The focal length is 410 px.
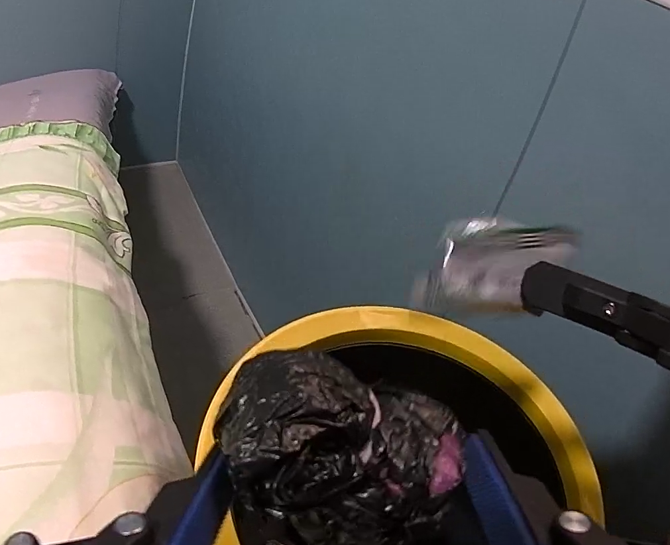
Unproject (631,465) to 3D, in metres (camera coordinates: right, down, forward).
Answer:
(0.263, 0.159, 0.257)

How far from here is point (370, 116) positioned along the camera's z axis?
51.5 cm

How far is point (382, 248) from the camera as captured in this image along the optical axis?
537 millimetres

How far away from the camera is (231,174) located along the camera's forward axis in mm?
1033

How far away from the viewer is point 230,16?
930 millimetres

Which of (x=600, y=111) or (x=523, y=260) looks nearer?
(x=523, y=260)

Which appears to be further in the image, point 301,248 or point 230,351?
point 230,351

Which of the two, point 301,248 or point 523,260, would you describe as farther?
point 301,248

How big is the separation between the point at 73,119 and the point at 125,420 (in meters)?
0.764

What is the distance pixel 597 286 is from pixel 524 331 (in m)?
0.250

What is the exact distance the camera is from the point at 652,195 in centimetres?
23.5

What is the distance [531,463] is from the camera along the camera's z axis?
272 millimetres

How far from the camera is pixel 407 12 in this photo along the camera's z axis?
1.368 ft

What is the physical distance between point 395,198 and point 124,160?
145.8 cm

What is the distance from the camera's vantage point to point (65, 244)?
0.340 m

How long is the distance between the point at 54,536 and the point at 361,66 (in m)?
0.587

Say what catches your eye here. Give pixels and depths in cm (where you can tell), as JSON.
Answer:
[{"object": "yellow-rimmed bin", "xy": [576, 439], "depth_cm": 24.6}, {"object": "crumpled black bag", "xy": [331, 459]}]

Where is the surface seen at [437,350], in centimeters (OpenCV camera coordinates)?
(8.2, 6.1, 31.2)
